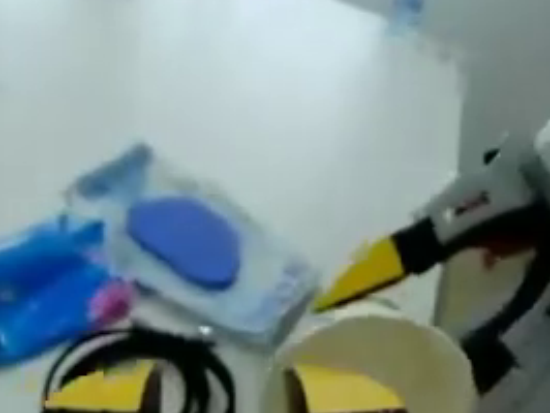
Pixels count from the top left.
Could you estimate how far the spot at (340, 157) is from the camera, in cm? Digits only.
56.9
So how far away from us is the spot at (346, 143) in this picture, in cm? Digits only.
61.4
What's the camera depth reading for the spot at (38, 221), in cm? Digits only.
33.1
what depth is the spot at (441, 133) at
Measure in cm. Digits only.
77.5
I'd like the distance from the camera to the spot at (96, 271). Measure in cm. Digits only.
29.2
What's the depth of the spot at (292, 19) in this frame, in cm? Digits only.
116.5
Quick one: depth of the spot at (195, 362), in cm? Digits only.
26.3
